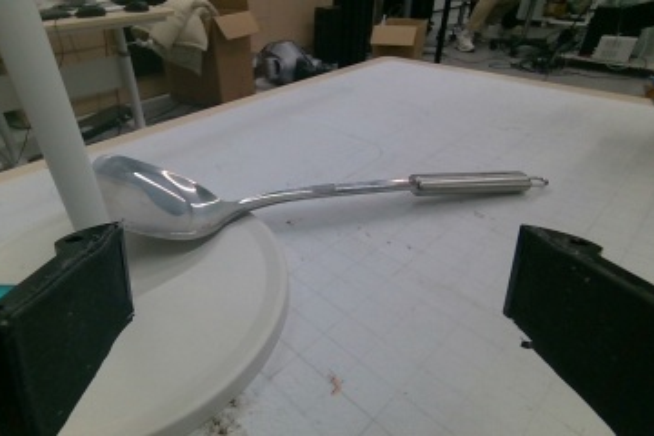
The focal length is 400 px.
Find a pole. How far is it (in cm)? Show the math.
Position in the image: (44, 100)
Edges: (27, 117), (67, 100)
Apparent size = √((67 − 27)² + (117 − 100)²) = 43 px
True size ≈ 1.8 cm
Depth = focal length × true size ÷ apparent size = 400 × 1.8 ÷ 43 = 16.7 cm
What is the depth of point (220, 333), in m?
0.208
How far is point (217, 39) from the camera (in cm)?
216.2
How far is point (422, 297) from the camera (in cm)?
23.8
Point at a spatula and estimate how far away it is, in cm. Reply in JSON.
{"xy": [168, 202], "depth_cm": 24.3}
